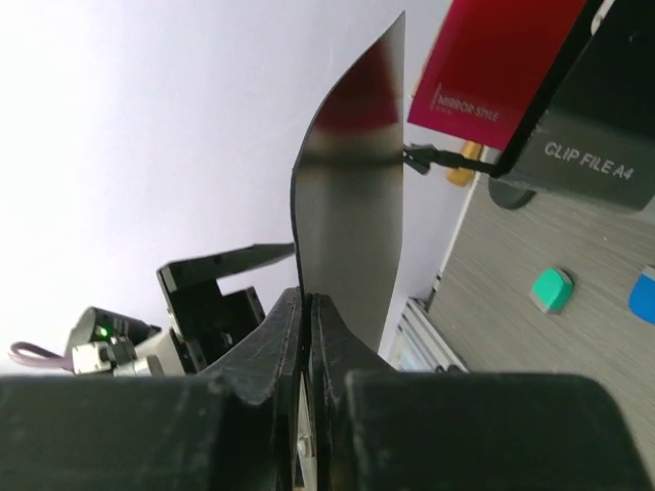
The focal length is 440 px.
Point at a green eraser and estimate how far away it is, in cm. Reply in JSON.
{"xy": [553, 286], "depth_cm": 56.9}
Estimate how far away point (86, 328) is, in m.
0.366
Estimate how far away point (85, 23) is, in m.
0.640
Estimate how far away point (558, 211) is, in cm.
60.6
